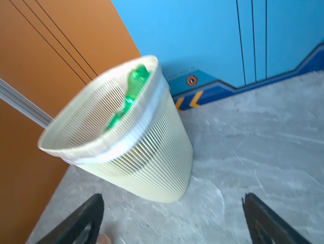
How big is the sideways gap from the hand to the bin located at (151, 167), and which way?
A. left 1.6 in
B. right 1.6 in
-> A
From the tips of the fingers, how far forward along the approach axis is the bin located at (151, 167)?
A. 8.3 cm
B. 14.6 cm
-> B
